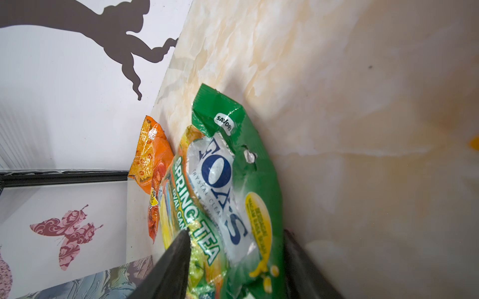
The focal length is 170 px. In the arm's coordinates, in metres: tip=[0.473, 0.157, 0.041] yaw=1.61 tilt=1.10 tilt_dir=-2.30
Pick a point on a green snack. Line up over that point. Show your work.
Green snack: at (233, 168)
Where the gripper would land: (236, 235)
Gap right in the picture ≈ -0.003 m
Gap up in the picture ≈ 0.036 m
Picture right, in the arm's axes = (cos(yaw), sin(yaw)) = (cos(1.61), sin(1.61)) = (-0.039, 0.999)
Picture up, in the arm's axes = (-sin(yaw), cos(yaw)) = (-0.999, -0.039)
Move = gap right × picture right + gap up × picture up = -0.003 × (-0.039, 0.999) + 0.036 × (-0.999, -0.039) = (-0.036, -0.004) m
New position = tip + move = (0.473, 0.157) + (-0.036, -0.004) = (0.437, 0.153) m
Length of the move = √((-0.036)² + (-0.004)²) = 0.036 m
Lined up before moving (within 0.02 m)? 0.036 ≥ 0.02, so no
